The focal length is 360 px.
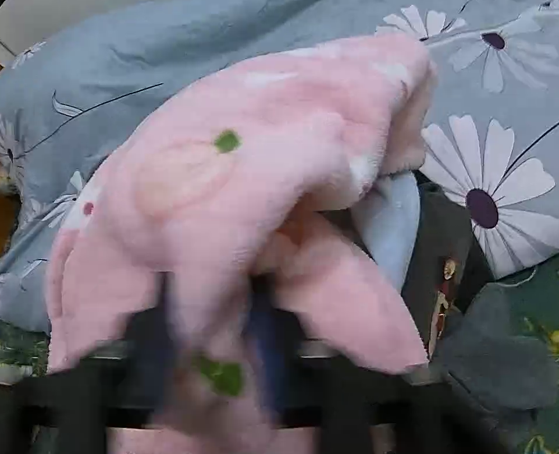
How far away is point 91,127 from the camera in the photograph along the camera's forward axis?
649 mm

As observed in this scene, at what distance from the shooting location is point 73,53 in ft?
2.230

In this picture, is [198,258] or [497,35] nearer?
[198,258]

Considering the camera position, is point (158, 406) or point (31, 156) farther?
point (31, 156)

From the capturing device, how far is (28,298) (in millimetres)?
515

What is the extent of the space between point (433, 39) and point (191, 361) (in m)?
0.601

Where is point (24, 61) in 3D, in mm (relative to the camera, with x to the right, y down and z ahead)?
(-689, -452, 721)

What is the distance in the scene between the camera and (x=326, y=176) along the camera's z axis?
0.097m

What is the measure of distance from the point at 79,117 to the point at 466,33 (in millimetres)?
768

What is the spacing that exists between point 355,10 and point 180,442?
76.4 centimetres

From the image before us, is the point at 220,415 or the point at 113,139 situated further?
the point at 113,139

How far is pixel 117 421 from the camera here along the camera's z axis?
0.062m

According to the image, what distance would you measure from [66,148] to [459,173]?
721mm

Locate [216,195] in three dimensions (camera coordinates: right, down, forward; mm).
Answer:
(-16, -8, 92)

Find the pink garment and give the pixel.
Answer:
[239, 191]

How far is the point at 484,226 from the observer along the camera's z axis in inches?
13.48

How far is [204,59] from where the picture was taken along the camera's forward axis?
0.708 meters

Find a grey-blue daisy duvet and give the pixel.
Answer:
[501, 34]

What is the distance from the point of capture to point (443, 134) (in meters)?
0.412
